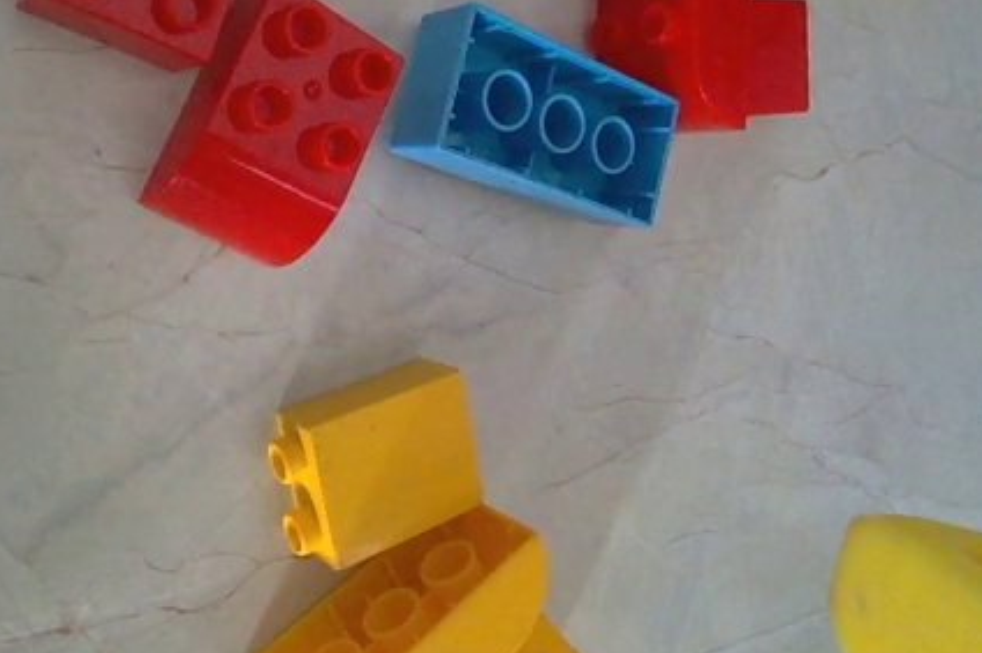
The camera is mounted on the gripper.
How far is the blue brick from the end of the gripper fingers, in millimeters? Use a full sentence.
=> Distance from the claw tips to the blue brick is estimated at 122 millimeters.
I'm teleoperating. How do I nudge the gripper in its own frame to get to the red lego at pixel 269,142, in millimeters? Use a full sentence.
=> The displacement from the fingertips to the red lego at pixel 269,142 in the end-effector frame is 19 millimeters left, 11 millimeters up and 91 millimeters forward.
